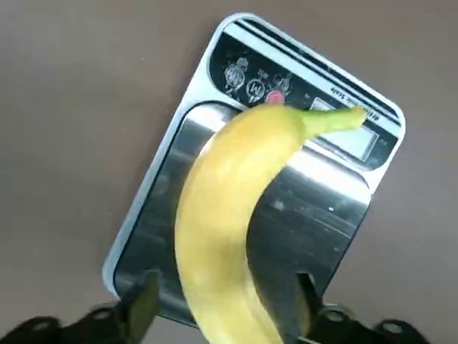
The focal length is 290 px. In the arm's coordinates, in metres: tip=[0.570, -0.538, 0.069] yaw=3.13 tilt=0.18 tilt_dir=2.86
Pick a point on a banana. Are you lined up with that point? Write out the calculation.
Banana: pixel (244, 155)
Spot straight below the gripper: (226, 276)
Offset right in the picture ~ 0.011 m
Offset up in the picture ~ 0.065 m
Picture right, in the arm's axes = (cos(yaw), sin(yaw)) = (cos(3.13), sin(3.13)) = (-1.000, 0.012)
Picture up, in the arm's axes = (-sin(yaw), cos(yaw)) = (-0.012, -1.000)
Move = offset right * picture right + offset up * picture up = 0.011 * (-1.000, 0.012) + 0.065 * (-0.012, -1.000) = (-0.012, -0.065) m
Target = tip + move = (0.570, -0.538) + (-0.012, -0.065) = (0.558, -0.603) m
Distance to move = sqrt((-0.012)**2 + (-0.065)**2) = 0.066 m
Lined up (within 0.02 m)? 0.066 >= 0.02, so no
